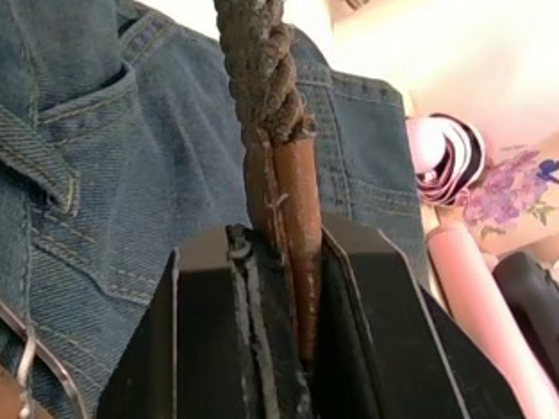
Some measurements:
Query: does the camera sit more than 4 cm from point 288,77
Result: yes
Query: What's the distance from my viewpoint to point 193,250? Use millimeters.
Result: 78 mm
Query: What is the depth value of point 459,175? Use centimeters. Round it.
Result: 57 cm
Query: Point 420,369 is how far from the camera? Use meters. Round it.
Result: 0.07 m
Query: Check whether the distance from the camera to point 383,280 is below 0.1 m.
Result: yes
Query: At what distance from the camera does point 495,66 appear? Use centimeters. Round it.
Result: 70 cm
